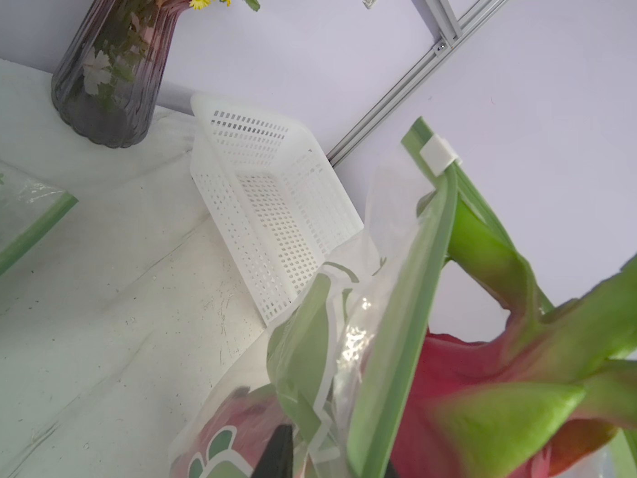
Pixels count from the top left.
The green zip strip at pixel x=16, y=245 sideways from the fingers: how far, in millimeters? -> 267 mm to the left, more or less.
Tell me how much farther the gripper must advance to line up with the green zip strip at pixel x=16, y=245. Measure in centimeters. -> 17.9 cm more.
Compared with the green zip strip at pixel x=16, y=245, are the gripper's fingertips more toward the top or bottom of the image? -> The gripper's fingertips are nearer the bottom of the image than the green zip strip at pixel x=16, y=245.
